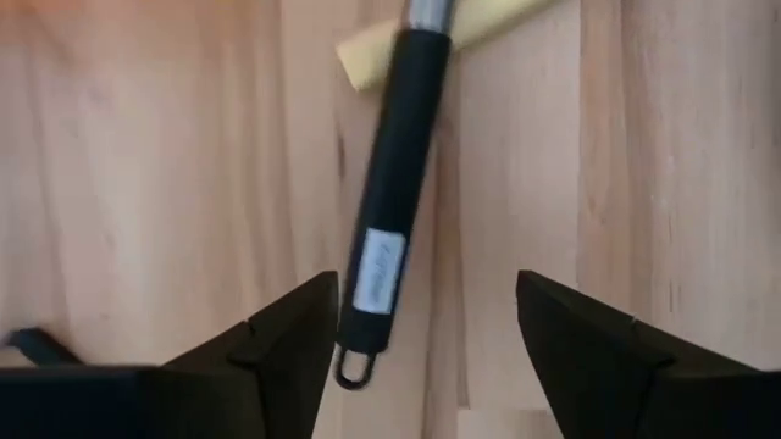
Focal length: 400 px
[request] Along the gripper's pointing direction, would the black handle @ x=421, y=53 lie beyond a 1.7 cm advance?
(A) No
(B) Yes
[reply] (B)
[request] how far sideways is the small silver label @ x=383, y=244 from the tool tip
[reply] left: 1.3 cm
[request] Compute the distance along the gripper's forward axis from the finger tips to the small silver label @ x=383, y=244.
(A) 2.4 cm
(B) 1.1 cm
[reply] (A)
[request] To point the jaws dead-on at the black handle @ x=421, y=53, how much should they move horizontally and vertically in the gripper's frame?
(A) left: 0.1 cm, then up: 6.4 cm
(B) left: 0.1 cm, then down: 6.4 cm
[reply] (A)
